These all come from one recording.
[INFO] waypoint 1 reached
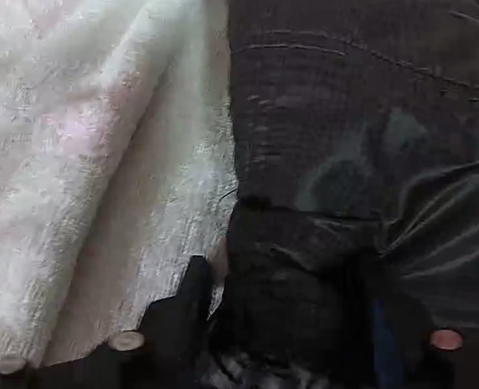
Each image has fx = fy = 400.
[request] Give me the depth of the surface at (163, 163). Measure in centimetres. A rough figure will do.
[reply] The surface at (163, 163) sits about 17 centimeters away.
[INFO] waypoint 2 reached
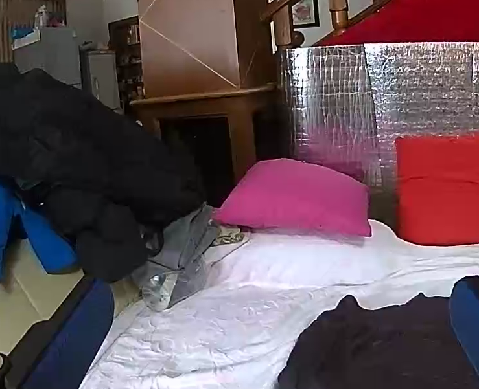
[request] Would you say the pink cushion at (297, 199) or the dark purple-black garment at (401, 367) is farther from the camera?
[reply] That would be the pink cushion.
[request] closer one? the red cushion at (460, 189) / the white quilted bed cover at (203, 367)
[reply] The white quilted bed cover sits closer.
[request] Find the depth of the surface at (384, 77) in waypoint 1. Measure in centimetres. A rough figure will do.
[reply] I'd estimate 14 centimeters.
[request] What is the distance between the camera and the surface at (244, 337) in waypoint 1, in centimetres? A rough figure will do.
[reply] Maybe 12 centimeters.
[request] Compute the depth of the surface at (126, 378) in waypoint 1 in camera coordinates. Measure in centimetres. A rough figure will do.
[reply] Depth: 7 centimeters.
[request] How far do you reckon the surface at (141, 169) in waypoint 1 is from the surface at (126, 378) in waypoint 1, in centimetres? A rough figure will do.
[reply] I get 11 centimeters.
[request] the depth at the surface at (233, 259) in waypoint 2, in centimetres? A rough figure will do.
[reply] Close to 106 centimeters.
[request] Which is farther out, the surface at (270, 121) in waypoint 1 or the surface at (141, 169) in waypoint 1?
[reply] The surface at (141, 169) in waypoint 1 is the more distant one.
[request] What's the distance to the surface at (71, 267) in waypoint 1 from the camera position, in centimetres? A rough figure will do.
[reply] Its depth is about 15 centimeters.
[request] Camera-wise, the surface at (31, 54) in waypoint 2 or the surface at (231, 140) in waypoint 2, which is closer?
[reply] The surface at (231, 140) in waypoint 2 is nearer the lens.
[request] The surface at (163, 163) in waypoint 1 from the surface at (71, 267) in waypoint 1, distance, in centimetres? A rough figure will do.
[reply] ~6 centimeters
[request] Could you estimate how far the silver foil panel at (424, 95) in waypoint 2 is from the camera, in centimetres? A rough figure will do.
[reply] I'd say 125 centimeters.
